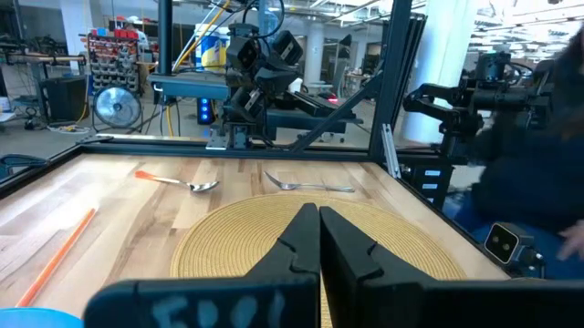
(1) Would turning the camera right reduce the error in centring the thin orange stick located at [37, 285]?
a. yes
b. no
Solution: b
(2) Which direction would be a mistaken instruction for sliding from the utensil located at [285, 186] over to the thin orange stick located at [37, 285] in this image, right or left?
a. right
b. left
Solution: a
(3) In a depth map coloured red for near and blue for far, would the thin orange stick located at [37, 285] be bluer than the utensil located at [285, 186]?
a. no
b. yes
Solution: a
